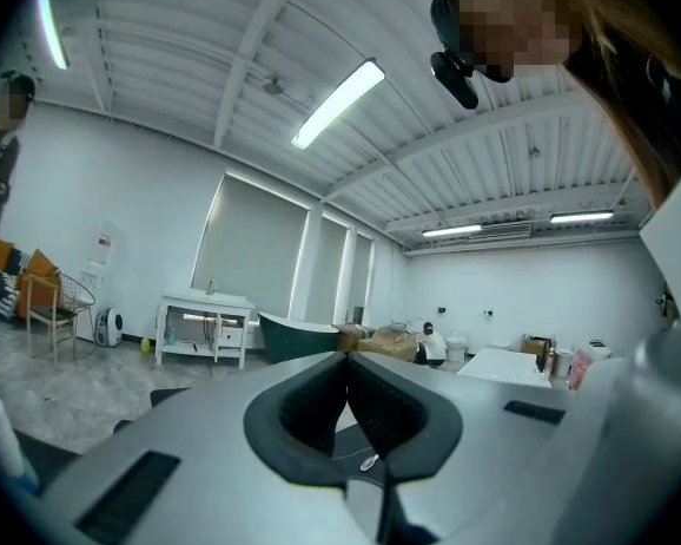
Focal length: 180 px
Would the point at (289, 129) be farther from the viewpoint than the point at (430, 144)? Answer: yes
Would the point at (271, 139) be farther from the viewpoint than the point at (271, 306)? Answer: no
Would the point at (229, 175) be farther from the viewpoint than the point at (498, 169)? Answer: yes
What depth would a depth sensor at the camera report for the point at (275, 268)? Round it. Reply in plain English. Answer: Looking through the camera, the point at (275, 268) is about 3.3m away.
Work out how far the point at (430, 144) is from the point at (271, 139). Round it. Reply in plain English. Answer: A string stretched from the point at (430, 144) to the point at (271, 139) would measure 2.3m.
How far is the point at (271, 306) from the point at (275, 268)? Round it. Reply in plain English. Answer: Straight-line distance, the point at (271, 306) to the point at (275, 268): 0.7m.
